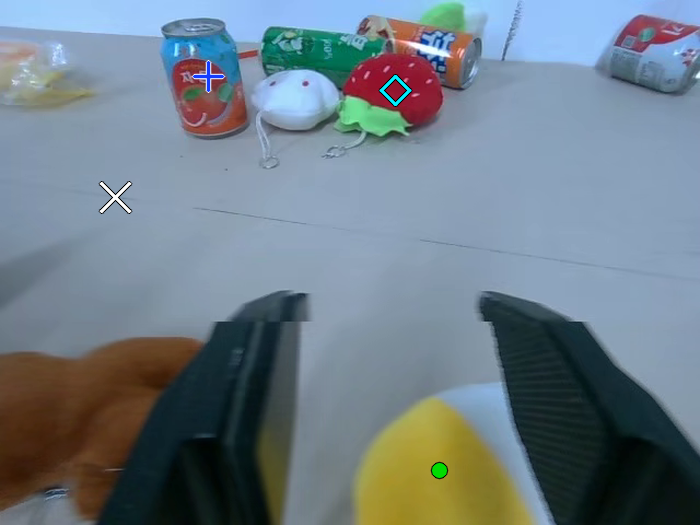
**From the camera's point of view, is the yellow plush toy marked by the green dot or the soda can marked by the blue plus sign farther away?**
the soda can

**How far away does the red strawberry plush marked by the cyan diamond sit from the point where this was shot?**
approx. 15.1 in

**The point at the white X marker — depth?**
approx. 12.9 in

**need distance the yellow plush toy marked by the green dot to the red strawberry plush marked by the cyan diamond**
approx. 13.3 in

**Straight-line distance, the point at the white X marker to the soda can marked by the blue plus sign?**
approx. 5.1 in

